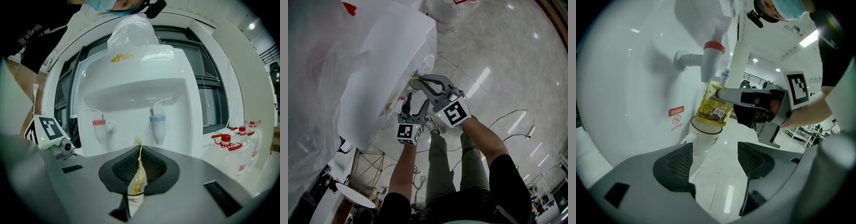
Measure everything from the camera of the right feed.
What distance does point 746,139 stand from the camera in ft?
3.769

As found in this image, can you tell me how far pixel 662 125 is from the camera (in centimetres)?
8.3

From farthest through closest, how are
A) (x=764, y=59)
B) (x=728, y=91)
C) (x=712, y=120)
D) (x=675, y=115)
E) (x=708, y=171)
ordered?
(x=764, y=59), (x=708, y=171), (x=712, y=120), (x=728, y=91), (x=675, y=115)

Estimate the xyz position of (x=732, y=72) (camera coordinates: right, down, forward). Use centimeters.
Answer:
(34.1, -78.8, 121.0)

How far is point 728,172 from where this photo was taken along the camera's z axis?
52.6 centimetres

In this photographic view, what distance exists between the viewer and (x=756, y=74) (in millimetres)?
5551

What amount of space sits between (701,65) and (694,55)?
15 millimetres

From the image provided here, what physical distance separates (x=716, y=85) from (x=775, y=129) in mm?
157

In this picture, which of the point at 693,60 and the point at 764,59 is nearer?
the point at 693,60

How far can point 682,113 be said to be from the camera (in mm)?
124

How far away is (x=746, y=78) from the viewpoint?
626.2cm

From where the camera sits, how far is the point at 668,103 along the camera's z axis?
82mm

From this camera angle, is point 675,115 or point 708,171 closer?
point 675,115

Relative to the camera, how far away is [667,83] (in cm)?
7.0

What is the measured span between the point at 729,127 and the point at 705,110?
1.366 meters

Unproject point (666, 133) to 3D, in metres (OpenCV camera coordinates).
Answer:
(-0.084, 0.038, 0.094)

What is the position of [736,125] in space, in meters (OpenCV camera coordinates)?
(0.508, 0.356, 1.634)

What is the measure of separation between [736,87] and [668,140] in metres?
1.377

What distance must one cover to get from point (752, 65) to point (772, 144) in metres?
7.339

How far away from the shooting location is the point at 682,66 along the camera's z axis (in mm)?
79

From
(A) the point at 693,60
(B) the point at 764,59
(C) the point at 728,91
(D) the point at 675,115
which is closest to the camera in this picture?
(A) the point at 693,60

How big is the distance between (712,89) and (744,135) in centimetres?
138.2

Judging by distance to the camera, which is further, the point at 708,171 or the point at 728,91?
the point at 708,171
